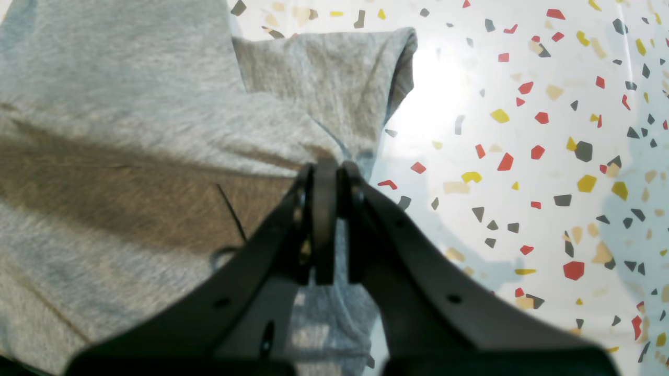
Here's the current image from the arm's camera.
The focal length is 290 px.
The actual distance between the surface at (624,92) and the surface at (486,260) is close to 16 centimetres.
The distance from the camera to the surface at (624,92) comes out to 21 centimetres.
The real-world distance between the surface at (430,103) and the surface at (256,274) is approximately 18 centimetres.
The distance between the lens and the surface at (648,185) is 20 centimetres.
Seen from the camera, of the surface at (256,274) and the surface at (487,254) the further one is the surface at (487,254).
